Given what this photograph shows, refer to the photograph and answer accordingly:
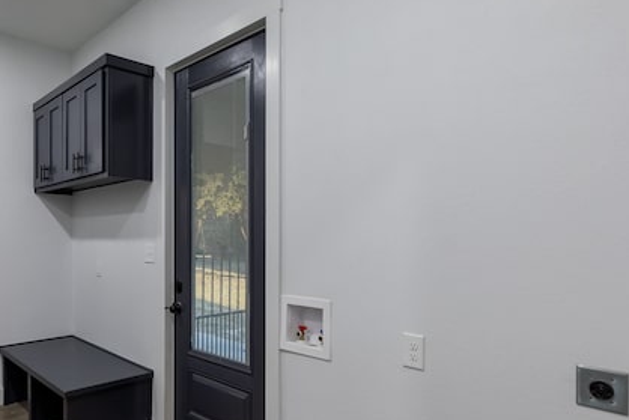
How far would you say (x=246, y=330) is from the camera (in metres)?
2.32

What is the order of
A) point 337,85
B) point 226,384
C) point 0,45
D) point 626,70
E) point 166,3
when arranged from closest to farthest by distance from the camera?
point 626,70 < point 337,85 < point 226,384 < point 166,3 < point 0,45

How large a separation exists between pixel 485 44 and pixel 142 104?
6.86 feet

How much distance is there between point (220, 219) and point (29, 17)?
2235 millimetres

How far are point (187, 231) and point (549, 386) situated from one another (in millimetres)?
1974

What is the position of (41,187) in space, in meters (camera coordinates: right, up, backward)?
(-2.18, 0.18, -3.40)

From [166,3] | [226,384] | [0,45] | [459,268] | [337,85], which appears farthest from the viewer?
[0,45]

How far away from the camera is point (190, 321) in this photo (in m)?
2.65

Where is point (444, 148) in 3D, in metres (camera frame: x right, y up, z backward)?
(0.43, 0.21, -1.63)

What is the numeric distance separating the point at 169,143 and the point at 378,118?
148cm

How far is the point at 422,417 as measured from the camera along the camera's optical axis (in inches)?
64.5

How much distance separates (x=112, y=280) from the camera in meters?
3.22

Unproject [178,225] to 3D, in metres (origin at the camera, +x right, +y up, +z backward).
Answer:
(-0.85, -0.09, -2.75)

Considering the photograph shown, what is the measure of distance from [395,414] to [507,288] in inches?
24.6

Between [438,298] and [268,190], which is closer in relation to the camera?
[438,298]

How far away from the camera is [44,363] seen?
2.88 m

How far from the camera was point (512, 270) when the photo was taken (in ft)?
4.87

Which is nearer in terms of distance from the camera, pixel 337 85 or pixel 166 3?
pixel 337 85

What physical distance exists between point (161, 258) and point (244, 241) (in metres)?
0.70

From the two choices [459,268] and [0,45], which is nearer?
[459,268]

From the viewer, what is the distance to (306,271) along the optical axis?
2013mm

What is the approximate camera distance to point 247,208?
2.35m

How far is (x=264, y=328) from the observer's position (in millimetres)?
2226
